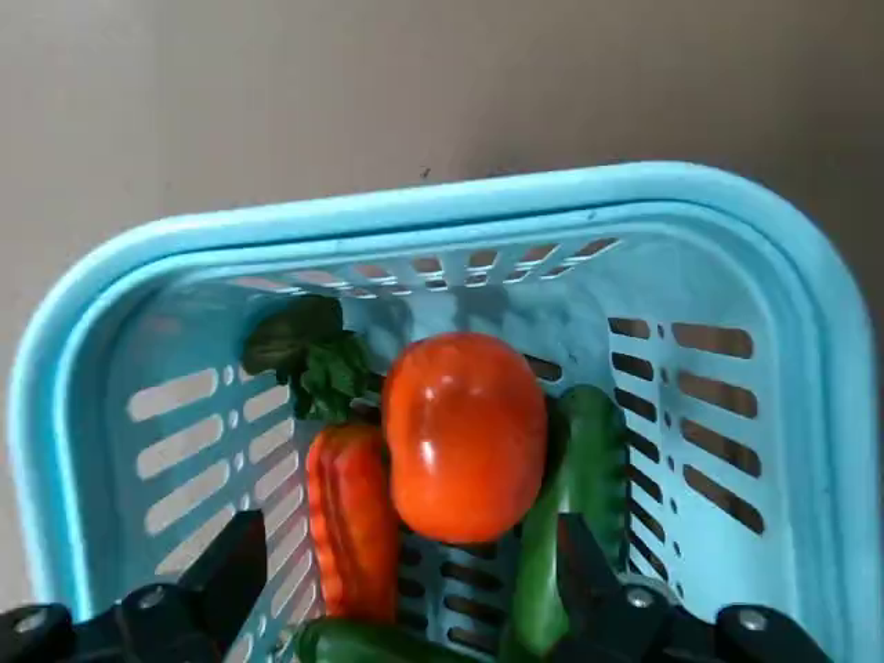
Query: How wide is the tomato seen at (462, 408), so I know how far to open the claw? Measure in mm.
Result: 63 millimetres
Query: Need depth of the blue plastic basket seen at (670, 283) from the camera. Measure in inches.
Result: 6.9 inches
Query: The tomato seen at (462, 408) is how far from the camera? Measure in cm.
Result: 19.9 centimetres
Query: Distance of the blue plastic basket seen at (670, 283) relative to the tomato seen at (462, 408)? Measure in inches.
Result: 3.3 inches
